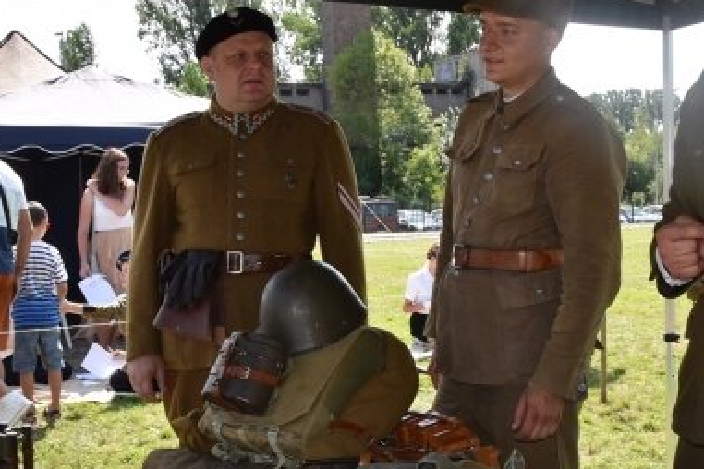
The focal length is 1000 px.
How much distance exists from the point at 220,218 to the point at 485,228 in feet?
3.19

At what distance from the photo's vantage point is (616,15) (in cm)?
525

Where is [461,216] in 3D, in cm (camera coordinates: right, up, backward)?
(37, 6, -339)

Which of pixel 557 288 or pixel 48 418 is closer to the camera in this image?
pixel 557 288

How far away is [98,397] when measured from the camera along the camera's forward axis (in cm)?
860

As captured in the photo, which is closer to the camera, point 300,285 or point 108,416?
point 300,285

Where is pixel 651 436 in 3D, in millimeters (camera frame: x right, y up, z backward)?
(2099, -1419, -6961)

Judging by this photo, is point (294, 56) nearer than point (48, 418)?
No

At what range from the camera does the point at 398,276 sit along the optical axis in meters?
19.3

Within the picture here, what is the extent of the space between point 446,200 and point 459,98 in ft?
226

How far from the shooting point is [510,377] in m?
3.15

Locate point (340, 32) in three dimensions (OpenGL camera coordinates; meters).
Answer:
(-0.70, 12.42, -63.59)

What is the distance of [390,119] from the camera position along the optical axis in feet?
192

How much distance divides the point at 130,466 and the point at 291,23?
6116cm

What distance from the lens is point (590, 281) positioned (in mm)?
2939

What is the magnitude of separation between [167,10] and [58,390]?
60.6 m

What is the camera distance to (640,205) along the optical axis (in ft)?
214

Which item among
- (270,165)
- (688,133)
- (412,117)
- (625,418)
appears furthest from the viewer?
(412,117)

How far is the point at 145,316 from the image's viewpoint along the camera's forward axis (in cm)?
367

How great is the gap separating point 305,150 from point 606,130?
113 centimetres

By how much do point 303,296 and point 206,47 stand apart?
1252 mm

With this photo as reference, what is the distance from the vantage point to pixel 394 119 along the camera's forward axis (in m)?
58.6

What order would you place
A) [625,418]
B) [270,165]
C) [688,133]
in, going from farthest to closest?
[625,418] > [270,165] > [688,133]
